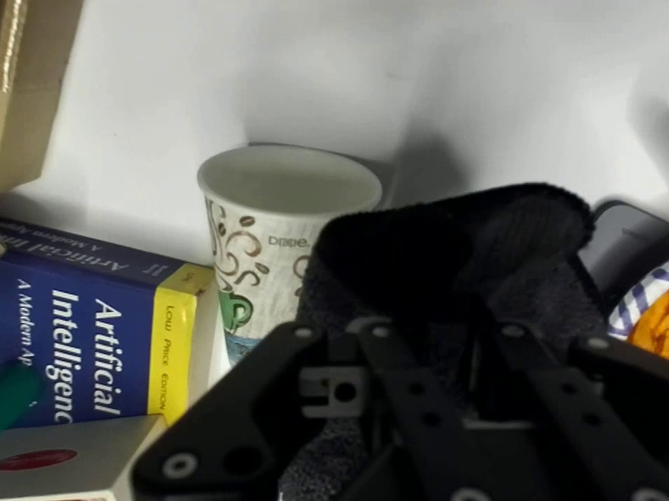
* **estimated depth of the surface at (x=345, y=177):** 26.2 centimeters
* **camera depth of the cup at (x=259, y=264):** 23.2 centimeters
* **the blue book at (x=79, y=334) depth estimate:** 30.4 centimeters
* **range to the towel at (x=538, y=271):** 15.2 centimeters
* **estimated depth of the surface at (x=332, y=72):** 27.2 centimeters
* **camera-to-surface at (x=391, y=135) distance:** 28.0 centimeters
